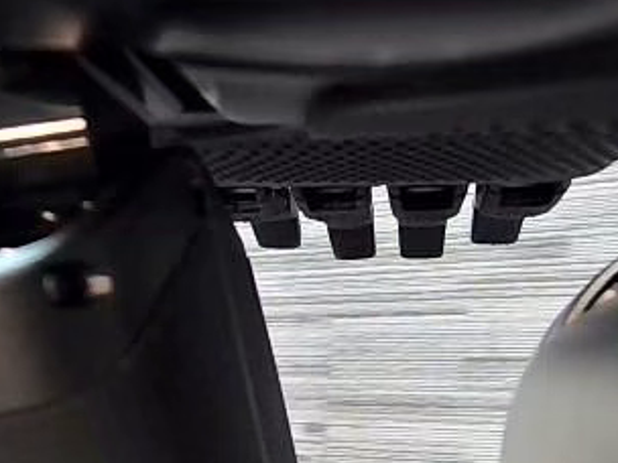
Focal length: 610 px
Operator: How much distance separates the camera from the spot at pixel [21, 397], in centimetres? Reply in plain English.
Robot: Looking through the camera, the spot at pixel [21, 397] is about 4.3 centimetres away.
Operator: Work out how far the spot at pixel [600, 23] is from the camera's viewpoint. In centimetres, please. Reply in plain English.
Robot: From the viewpoint of this photo, the spot at pixel [600, 23] is 4.9 centimetres away.
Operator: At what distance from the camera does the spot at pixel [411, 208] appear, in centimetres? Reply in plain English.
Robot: The range from the camera to the spot at pixel [411, 208] is 12.1 centimetres.
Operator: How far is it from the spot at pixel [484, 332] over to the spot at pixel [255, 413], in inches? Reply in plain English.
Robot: The estimated distance from the spot at pixel [255, 413] to the spot at pixel [484, 332] is 22.1 inches.
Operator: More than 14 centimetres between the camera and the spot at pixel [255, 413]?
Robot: No.
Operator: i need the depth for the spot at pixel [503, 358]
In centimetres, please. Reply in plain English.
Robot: Seen from the camera, the spot at pixel [503, 358] lies at a depth of 57.0 centimetres.
